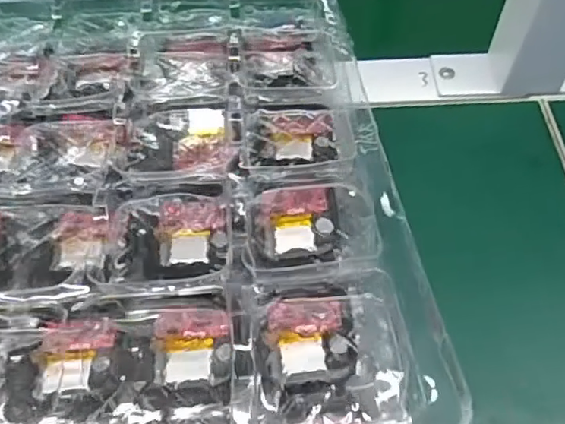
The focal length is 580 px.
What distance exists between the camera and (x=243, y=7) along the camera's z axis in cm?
33.8

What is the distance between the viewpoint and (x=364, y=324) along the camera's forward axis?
0.744 feet

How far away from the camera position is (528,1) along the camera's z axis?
32.9 centimetres

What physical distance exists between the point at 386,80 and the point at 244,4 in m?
0.109

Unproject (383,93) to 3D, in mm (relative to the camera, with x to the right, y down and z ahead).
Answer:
(67, -78, 384)

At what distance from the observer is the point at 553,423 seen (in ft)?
0.874

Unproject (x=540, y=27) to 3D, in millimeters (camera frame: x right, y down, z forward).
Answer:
(146, -104, 326)

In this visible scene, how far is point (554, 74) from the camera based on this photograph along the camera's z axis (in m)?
0.358

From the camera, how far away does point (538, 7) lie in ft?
1.050

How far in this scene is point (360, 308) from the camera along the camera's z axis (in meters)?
0.228

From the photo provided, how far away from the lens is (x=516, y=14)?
348 millimetres

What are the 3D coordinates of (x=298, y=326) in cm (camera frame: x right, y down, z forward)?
(0.7, 4.7, 23.5)

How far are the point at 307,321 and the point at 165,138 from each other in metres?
0.116

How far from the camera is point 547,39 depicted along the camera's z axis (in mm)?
334
